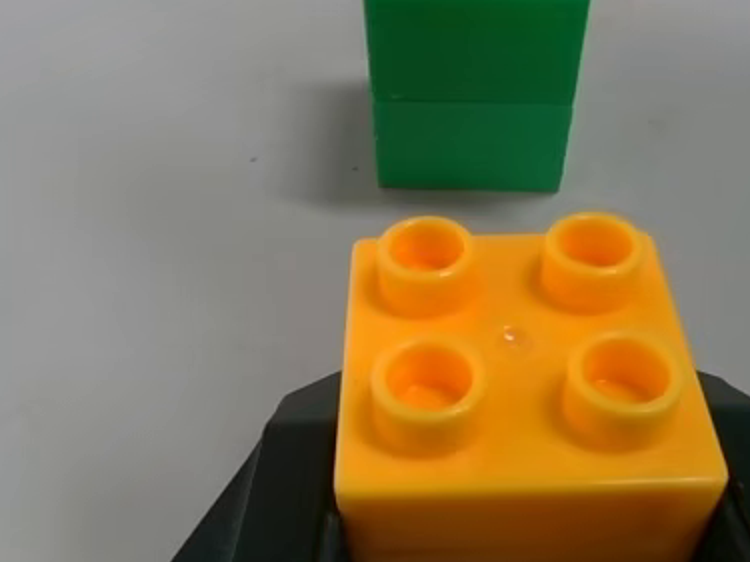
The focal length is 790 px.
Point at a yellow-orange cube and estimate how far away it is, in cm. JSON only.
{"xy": [531, 449], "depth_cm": 6.7}
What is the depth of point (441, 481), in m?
0.07
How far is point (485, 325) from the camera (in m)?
0.08
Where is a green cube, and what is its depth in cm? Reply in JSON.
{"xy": [479, 29], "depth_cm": 10.9}
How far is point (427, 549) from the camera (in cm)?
7.0
